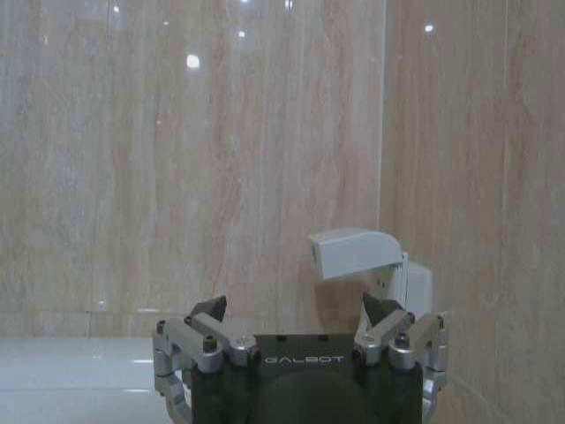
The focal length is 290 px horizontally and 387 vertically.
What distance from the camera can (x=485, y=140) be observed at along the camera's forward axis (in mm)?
278

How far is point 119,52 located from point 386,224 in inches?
19.32

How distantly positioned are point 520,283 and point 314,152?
318 millimetres

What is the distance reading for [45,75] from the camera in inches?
17.51

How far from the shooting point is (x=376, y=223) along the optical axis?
494 mm

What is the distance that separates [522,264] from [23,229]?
62.1 centimetres

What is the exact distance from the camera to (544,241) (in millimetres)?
221

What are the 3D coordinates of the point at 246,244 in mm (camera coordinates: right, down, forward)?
(-63, 35, 471)

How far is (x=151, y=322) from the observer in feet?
1.468

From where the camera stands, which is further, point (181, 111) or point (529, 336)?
point (181, 111)

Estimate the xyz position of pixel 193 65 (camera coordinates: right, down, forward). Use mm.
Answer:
(-153, -190, 475)

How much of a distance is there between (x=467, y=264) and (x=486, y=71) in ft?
0.481

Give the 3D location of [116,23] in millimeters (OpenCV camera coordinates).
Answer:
(-280, -242, 471)

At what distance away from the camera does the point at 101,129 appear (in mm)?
448

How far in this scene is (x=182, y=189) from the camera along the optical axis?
0.461 m

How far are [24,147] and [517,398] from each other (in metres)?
0.654

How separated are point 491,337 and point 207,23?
1.684 feet

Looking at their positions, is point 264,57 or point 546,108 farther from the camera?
point 264,57

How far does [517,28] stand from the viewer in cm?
24.7

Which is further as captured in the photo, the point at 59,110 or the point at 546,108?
the point at 59,110

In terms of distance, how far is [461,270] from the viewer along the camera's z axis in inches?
11.99
